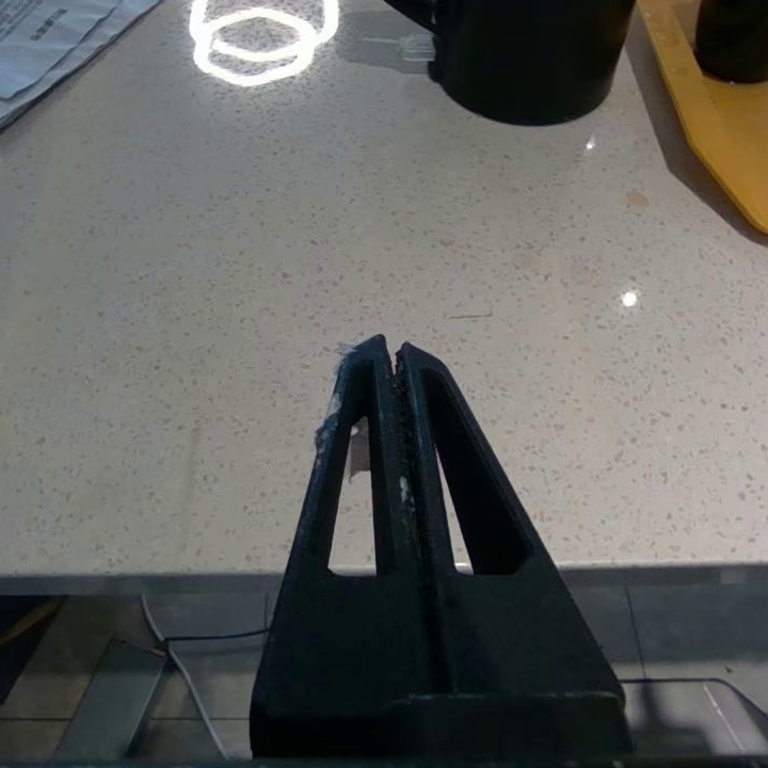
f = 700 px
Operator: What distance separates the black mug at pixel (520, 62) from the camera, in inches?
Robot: 18.4 in
